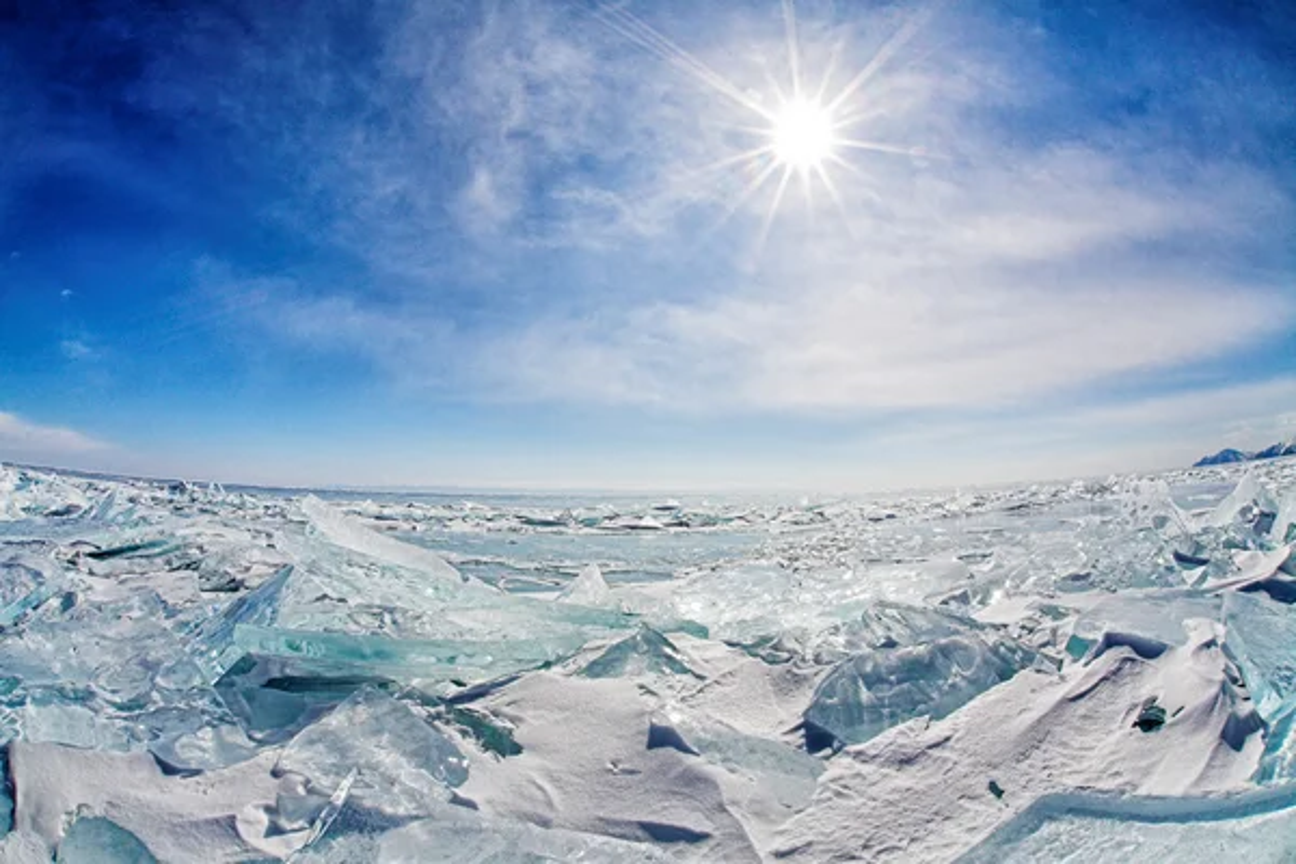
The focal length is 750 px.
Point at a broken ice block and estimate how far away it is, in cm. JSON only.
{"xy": [910, 683], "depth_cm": 222.4}
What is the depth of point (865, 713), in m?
2.145
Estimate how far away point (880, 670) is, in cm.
226.9
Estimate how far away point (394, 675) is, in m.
2.486
